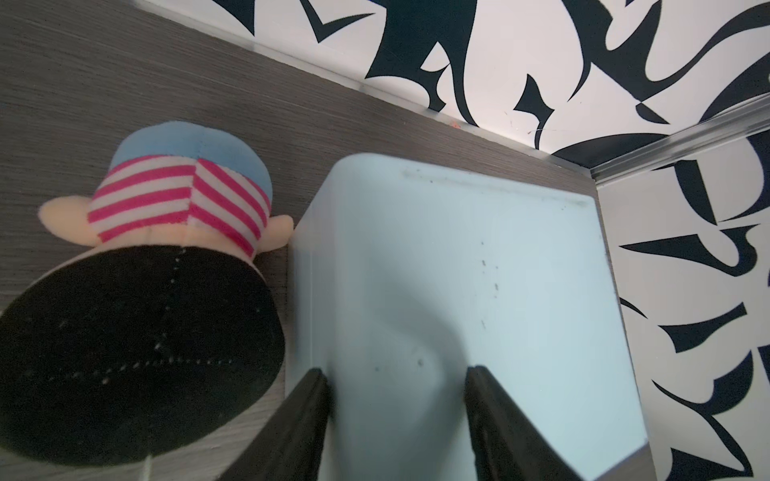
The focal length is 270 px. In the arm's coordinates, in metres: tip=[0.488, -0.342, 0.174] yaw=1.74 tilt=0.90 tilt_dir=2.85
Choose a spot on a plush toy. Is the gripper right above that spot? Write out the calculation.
Plush toy: at (142, 336)
Spot straight below the gripper: (391, 384)
Offset right in the image ≈ -0.083 m
Offset up in the image ≈ 0.015 m
Image right, in the arm's axes = (cos(yaw), sin(yaw)) = (cos(1.74), sin(1.74)) = (-0.168, 0.986)
Image up, in the arm's axes = (-sin(yaw), cos(yaw)) = (-0.986, -0.168)
Move = offset right × image right + offset up × image up = -0.083 × (-0.168, 0.986) + 0.015 × (-0.986, -0.168) = (-0.001, -0.084) m
New position = tip + move = (0.488, -0.342) + (-0.001, -0.084) = (0.487, -0.426) m
Length of the move = √((-0.001)² + (-0.084)²) = 0.084 m
Lined up (within 0.02 m)? 0.084 ≥ 0.02, so no
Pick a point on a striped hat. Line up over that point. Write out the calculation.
Striped hat: at (185, 174)
Spot straight below the gripper: (391, 384)
Offset right in the image ≈ -0.086 m
Offset up in the image ≈ 0.093 m
Image right, in the arm's axes = (cos(yaw), sin(yaw)) = (cos(1.74), sin(1.74)) = (-0.168, 0.986)
Image up, in the arm's axes = (-sin(yaw), cos(yaw)) = (-0.986, -0.168)
Move = offset right × image right + offset up × image up = -0.086 × (-0.168, 0.986) + 0.093 × (-0.986, -0.168) = (-0.077, -0.100) m
New position = tip + move = (0.488, -0.342) + (-0.077, -0.100) = (0.411, -0.442) m
Length of the move = √((-0.077)² + (-0.100)²) = 0.126 m
Lined up before moving (within 0.02 m)? 0.126 ≥ 0.02, so no
